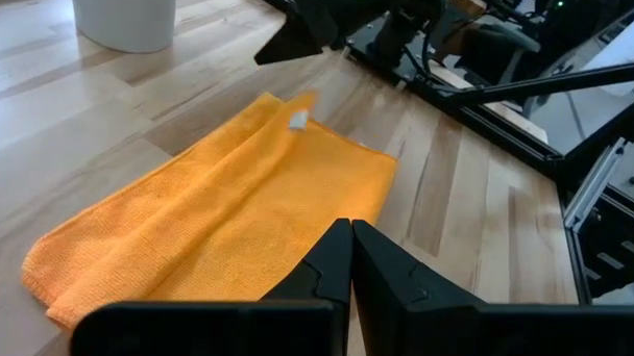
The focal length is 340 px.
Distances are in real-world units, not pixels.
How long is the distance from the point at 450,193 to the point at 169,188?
330 mm

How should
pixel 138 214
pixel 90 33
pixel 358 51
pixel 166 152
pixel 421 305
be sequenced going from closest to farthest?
1. pixel 421 305
2. pixel 138 214
3. pixel 166 152
4. pixel 90 33
5. pixel 358 51

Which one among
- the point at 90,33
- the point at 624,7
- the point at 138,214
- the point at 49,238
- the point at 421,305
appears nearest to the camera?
the point at 421,305

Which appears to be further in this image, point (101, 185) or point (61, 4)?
point (61, 4)

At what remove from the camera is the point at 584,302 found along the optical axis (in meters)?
0.387

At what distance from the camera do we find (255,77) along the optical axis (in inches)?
17.21

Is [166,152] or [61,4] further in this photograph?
[61,4]

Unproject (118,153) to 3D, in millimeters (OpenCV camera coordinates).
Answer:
(-170, -21, 291)

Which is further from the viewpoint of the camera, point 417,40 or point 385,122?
point 417,40

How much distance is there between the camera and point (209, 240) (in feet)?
0.885

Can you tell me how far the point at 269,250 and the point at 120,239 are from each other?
110 millimetres

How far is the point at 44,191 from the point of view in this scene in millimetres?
249

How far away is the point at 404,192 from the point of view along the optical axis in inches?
15.63

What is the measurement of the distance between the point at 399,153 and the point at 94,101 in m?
0.344

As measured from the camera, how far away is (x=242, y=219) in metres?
0.294

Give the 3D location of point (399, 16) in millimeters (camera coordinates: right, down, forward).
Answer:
(130, -254, 523)

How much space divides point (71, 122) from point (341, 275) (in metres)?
0.320

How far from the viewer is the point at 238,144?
1.143ft

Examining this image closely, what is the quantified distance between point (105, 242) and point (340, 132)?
0.278 m

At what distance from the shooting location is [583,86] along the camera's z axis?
0.468 metres

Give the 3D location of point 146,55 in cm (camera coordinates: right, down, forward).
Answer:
(-19.4, -13.9, 38.6)

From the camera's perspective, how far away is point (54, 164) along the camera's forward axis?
26.4 centimetres

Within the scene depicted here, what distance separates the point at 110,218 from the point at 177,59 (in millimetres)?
227
